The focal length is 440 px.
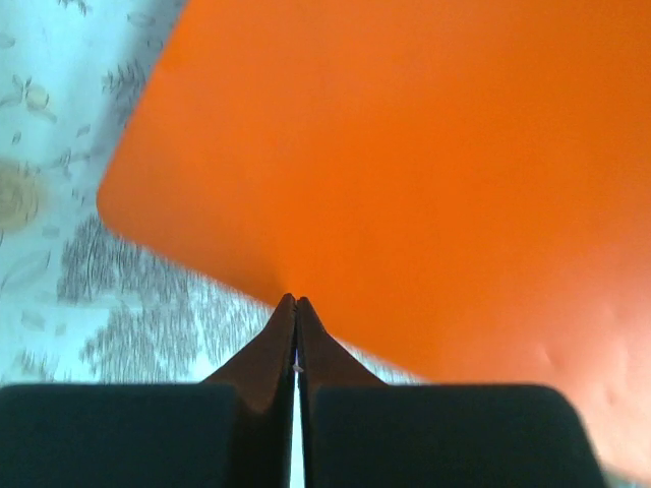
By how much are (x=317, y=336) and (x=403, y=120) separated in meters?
0.096

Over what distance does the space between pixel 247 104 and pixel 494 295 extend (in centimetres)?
12.0

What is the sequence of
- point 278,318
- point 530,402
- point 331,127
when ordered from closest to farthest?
point 530,402, point 278,318, point 331,127

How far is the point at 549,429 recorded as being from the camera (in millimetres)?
32

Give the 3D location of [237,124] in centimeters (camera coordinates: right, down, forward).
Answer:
(-3.3, -4.5, 16.4)

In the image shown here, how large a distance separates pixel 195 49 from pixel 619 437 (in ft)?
0.746

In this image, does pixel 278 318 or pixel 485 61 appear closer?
pixel 278 318

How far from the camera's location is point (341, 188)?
16.5 centimetres

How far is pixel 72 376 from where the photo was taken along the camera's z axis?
0.601 feet

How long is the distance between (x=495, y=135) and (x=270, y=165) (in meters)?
0.086

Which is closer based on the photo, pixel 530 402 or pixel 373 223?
pixel 530 402

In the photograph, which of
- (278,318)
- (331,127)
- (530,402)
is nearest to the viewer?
(530,402)

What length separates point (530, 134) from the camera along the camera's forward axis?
0.558 ft

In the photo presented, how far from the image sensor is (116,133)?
0.615 feet

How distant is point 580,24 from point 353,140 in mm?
97

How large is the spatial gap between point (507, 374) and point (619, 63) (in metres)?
0.127

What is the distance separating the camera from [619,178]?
0.175 metres

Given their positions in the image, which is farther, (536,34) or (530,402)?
(536,34)

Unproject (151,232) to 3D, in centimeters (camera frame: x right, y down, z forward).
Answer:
(-6.7, -0.5, 16.4)

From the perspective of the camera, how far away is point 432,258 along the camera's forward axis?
16.9cm

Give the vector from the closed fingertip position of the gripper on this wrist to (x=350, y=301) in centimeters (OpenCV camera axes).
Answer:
(1.9, 0.1, 1.7)

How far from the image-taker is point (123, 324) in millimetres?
193

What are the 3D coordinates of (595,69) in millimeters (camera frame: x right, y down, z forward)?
(103, -66, 171)

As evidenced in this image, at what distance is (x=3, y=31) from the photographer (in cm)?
16.4

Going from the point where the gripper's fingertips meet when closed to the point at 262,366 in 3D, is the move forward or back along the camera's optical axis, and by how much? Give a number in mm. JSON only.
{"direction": "back", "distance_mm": 64}

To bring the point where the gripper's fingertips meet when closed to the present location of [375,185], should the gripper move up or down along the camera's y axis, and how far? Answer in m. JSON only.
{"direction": "up", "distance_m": 0.042}

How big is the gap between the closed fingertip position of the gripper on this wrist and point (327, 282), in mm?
20
